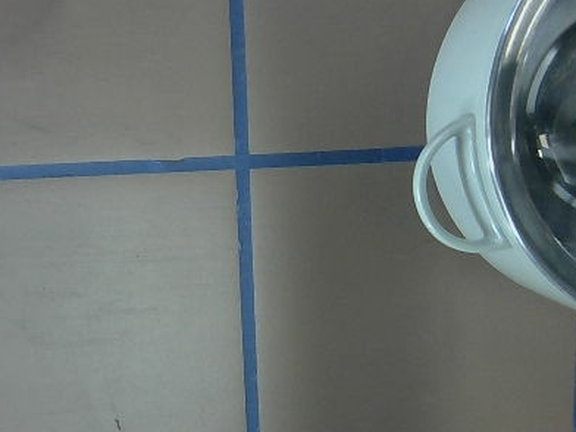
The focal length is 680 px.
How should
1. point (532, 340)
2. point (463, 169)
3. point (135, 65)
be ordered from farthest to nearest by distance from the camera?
1. point (532, 340)
2. point (135, 65)
3. point (463, 169)

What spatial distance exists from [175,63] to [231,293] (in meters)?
0.169

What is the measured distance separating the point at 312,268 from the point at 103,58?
0.211 metres

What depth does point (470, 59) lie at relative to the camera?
15.02 inches

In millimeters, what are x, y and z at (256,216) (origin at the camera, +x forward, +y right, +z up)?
(491, -23, -1)

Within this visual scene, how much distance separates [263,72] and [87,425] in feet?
0.972

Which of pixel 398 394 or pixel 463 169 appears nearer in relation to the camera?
pixel 463 169

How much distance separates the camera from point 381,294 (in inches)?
19.71

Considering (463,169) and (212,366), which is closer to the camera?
(463,169)

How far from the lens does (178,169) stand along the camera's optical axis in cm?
48.5

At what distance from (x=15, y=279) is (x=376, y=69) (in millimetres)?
303

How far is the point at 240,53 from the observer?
476 millimetres

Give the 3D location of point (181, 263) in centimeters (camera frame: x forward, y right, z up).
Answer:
(49.3, -7.8, -3.5)

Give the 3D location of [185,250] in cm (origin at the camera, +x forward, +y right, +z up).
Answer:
(49.2, -7.5, -2.5)

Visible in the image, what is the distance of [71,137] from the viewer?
47.9 cm

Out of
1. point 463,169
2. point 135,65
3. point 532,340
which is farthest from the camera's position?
point 532,340

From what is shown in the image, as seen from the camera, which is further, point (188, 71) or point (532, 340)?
point (532, 340)

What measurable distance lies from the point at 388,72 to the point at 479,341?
205 mm

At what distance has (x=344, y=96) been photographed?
18.98 inches

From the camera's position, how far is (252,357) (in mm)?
504

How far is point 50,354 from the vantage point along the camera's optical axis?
499 mm

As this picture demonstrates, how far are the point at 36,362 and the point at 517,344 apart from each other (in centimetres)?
35.9

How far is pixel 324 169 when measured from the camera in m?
0.488
